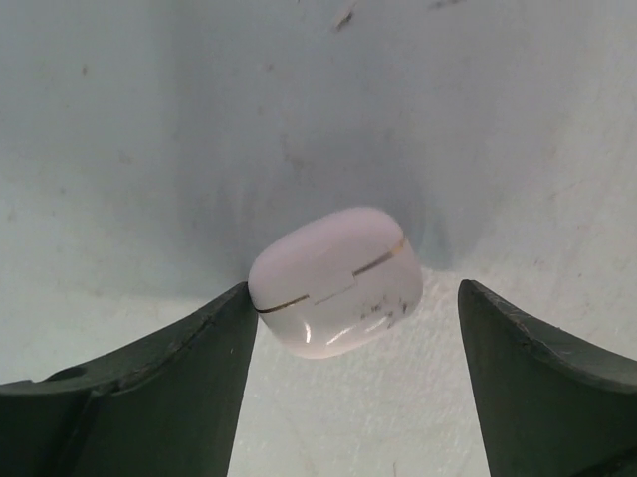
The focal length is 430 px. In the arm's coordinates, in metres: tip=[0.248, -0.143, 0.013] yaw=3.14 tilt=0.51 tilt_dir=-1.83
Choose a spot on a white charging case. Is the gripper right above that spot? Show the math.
White charging case: pixel (333, 277)
Where the gripper would land: (355, 290)
Error right in the image ~ -0.008 m
Error up in the image ~ 0.010 m
Image right, in the arm's axes = (cos(yaw), sin(yaw)) = (cos(3.14), sin(3.14)) = (-1.000, 0.002)
Image up, in the arm's axes = (-sin(yaw), cos(yaw)) = (-0.002, -1.000)
Move = error right * image right + error up * image up = -0.008 * (-1.000, 0.002) + 0.010 * (-0.002, -1.000) = (0.008, -0.010) m
Goal = tip + move = (0.248, -0.143) + (0.008, -0.010) = (0.256, -0.153) m
Distance to move = sqrt(0.008**2 + (-0.010)**2) = 0.013 m
Lined up (within 0.02 m)? 0.013 < 0.02, so yes
